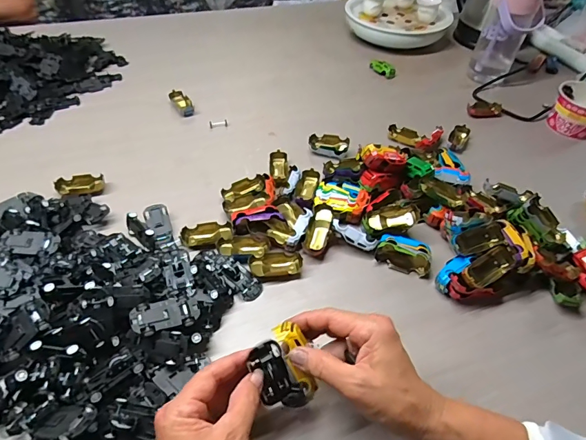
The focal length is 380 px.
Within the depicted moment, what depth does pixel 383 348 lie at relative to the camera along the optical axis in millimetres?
299

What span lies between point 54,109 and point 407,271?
652 millimetres

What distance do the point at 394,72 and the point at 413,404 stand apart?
0.687 metres

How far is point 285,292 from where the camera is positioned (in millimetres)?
455

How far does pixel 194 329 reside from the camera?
0.390 metres

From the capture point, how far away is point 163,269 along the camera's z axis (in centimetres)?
43.8

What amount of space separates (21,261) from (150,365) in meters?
0.207

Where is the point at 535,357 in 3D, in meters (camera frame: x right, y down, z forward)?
(0.267, 0.152, 0.425)

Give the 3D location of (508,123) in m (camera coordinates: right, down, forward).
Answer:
(0.393, -0.177, 0.702)

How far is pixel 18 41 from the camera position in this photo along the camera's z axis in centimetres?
72.3

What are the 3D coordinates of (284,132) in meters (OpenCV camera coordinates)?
(-0.015, -0.154, 0.674)

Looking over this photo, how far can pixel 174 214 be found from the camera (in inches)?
20.40

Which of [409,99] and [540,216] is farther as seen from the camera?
[409,99]

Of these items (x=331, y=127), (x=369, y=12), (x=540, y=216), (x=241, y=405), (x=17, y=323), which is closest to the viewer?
(x=241, y=405)

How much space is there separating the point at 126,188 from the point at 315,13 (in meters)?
0.736

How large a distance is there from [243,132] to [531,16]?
22.00 inches

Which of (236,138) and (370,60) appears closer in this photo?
(236,138)

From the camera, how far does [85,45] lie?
2.588ft

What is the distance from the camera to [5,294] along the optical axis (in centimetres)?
39.6

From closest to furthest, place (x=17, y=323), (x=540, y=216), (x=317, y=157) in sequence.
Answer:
(x=17, y=323) → (x=540, y=216) → (x=317, y=157)

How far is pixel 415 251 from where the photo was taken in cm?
46.9

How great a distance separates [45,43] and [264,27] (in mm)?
472

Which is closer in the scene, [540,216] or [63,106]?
[540,216]
